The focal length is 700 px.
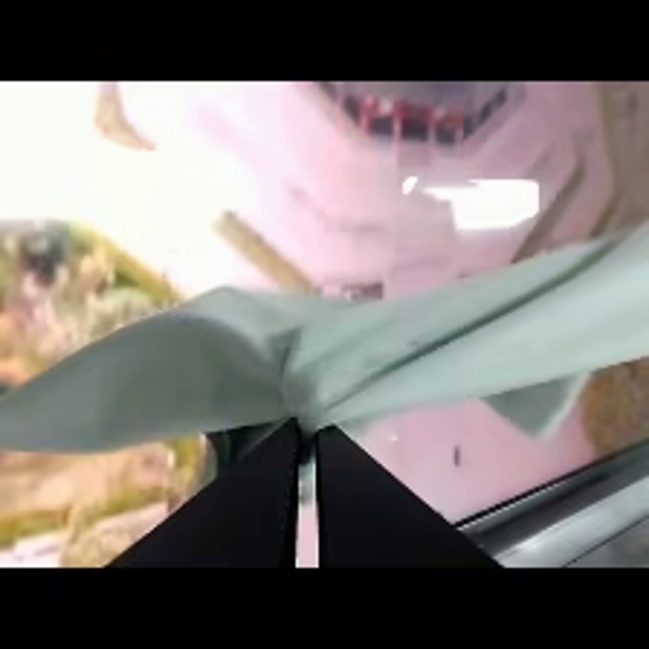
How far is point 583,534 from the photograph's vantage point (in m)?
0.62

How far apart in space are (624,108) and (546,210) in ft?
0.55

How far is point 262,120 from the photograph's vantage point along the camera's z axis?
0.43 m

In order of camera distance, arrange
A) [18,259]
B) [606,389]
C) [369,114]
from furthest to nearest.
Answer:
[606,389] > [369,114] > [18,259]

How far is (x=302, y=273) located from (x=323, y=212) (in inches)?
1.73

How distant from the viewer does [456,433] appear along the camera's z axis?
53.7 cm

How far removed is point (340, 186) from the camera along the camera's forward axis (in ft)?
1.52

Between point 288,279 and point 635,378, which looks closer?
point 288,279

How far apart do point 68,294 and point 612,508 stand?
537 millimetres

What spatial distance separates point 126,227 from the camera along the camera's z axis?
1.235 feet

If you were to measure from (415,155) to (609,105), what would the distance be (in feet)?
0.91

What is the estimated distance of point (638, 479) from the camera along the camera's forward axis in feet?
2.28

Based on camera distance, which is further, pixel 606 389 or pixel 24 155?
pixel 606 389

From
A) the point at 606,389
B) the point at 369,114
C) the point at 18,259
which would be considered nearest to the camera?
the point at 18,259

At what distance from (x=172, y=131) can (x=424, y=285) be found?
21.6cm

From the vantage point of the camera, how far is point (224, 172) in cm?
41.2

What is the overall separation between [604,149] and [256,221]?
15.42 inches

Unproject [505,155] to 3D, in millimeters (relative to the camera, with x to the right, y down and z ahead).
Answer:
(165, -148, 567)

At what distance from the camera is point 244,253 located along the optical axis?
42.1cm

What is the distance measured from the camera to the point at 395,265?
1.617ft

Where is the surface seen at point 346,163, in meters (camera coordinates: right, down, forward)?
(0.029, -0.116, 0.467)

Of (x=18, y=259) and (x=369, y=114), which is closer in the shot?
(x=18, y=259)

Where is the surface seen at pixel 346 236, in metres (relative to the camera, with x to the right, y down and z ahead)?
(0.029, -0.067, 0.468)
